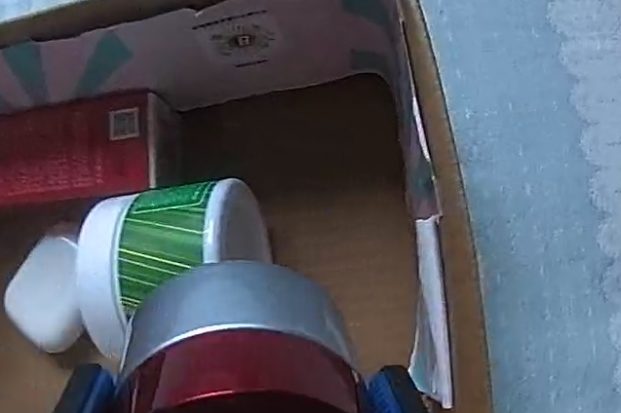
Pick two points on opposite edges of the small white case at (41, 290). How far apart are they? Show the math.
Physical size ≈ 5.1 cm
Edge pixels: (38, 240), (46, 352)
Size in the image = √((46 − 38)² + (352 − 240)²) = 112 px
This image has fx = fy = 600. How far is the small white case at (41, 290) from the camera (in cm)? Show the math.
Distance from the camera = focal length × physical size / size in the image = 600 × 5.1 / 112 = 27.3 cm
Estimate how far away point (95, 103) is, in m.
0.24
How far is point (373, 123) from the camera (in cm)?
24.4
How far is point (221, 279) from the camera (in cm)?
12.1
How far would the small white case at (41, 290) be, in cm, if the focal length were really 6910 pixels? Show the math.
Distance from the camera = focal length × physical size / size in the image = 6910 × 5.1 / 112 = 314.7 cm
